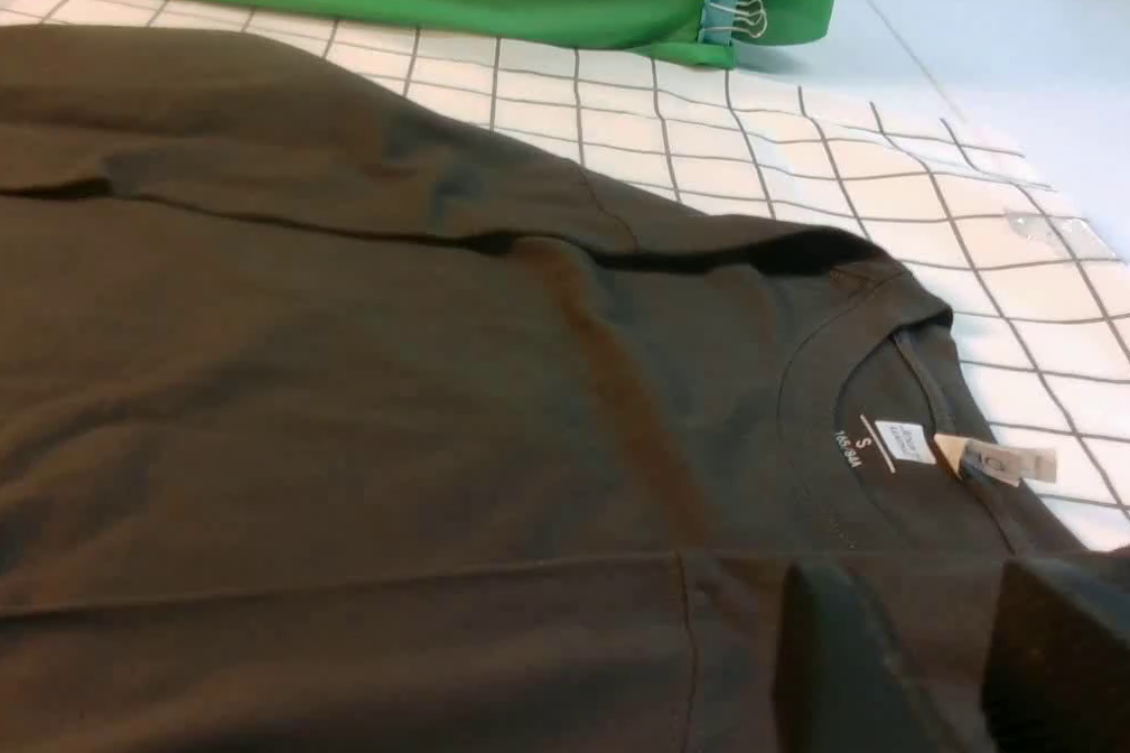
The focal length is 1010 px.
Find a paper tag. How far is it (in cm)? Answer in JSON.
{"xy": [1004, 462], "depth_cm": 36.7}
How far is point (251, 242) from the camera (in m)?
0.404
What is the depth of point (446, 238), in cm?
42.8
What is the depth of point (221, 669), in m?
0.252
